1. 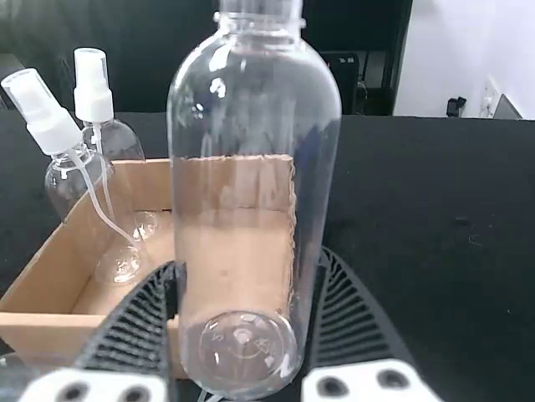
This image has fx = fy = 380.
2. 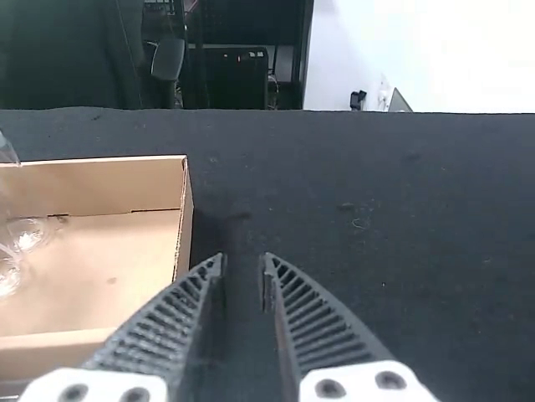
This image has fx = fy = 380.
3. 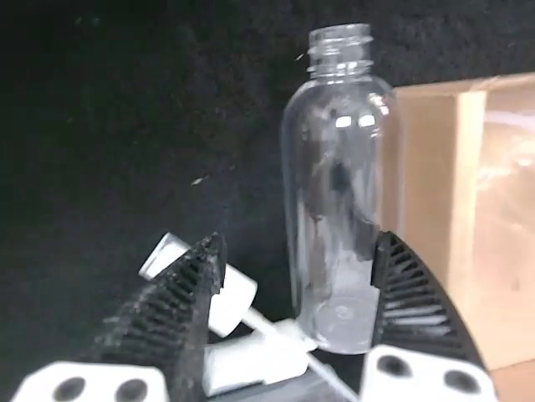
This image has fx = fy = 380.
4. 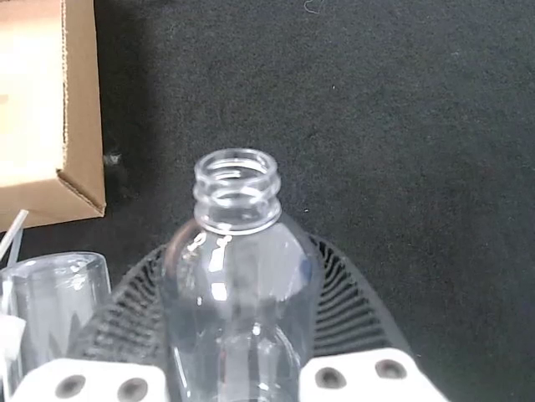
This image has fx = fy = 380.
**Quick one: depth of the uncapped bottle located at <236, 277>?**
~10.8 centimetres

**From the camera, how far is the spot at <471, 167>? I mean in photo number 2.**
~34.4 centimetres

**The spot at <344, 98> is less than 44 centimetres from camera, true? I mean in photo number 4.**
yes

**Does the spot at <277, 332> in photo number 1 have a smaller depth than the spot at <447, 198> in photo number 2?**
yes

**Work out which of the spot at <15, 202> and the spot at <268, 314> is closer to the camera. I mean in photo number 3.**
the spot at <15, 202>

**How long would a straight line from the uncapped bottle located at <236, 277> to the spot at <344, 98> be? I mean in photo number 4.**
~16.1 centimetres

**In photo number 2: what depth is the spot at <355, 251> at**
~27.9 centimetres

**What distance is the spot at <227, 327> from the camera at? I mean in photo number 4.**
~10.7 centimetres

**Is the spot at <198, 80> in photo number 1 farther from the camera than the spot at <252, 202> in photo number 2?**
no

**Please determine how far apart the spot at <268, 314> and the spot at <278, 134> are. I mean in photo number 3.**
~8.2 centimetres

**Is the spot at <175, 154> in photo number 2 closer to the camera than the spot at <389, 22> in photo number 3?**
no

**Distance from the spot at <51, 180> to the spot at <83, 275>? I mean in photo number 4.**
~4.8 centimetres

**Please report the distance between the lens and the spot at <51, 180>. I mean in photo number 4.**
~15.2 centimetres

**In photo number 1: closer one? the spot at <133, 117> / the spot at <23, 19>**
the spot at <133, 117>

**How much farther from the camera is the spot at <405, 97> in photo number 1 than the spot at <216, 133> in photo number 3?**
150.2 centimetres

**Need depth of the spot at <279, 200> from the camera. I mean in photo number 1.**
~9.3 centimetres

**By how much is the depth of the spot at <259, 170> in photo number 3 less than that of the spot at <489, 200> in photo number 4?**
5.8 centimetres

